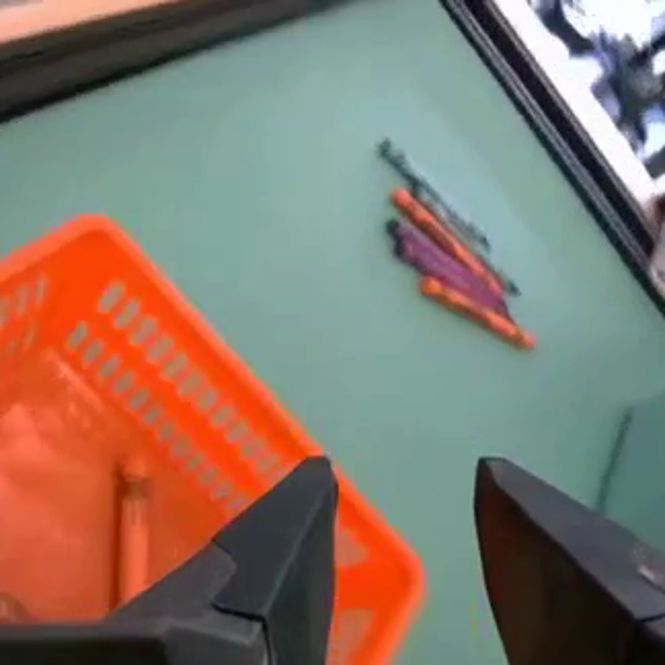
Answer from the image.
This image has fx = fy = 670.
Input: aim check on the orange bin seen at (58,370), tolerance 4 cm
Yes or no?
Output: no
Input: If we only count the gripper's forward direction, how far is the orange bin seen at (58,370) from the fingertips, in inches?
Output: About 4.4 in, forward only.
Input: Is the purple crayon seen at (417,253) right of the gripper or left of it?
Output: Easy: right.
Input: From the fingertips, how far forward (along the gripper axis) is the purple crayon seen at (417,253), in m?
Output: That'd be 0.259 m.
